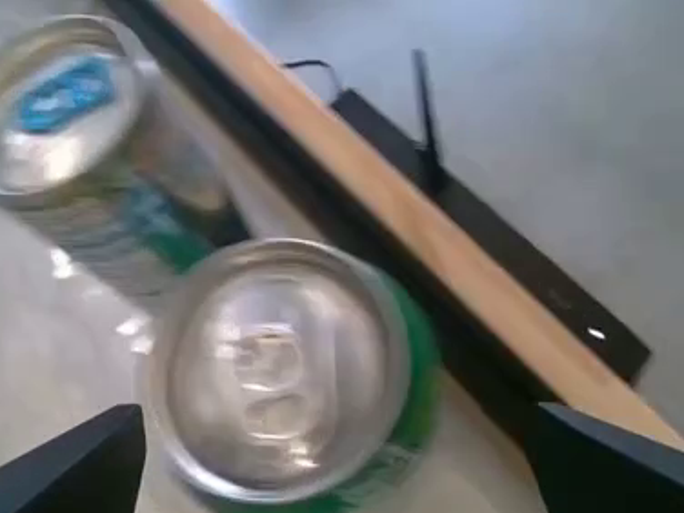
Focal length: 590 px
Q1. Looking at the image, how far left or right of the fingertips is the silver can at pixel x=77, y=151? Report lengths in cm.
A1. 5.8 centimetres left

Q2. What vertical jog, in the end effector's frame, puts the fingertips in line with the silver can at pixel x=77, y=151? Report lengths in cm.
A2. 4.6 centimetres up

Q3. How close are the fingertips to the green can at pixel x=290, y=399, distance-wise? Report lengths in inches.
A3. 0.5 inches

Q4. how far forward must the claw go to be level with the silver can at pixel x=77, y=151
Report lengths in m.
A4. 0.042 metres

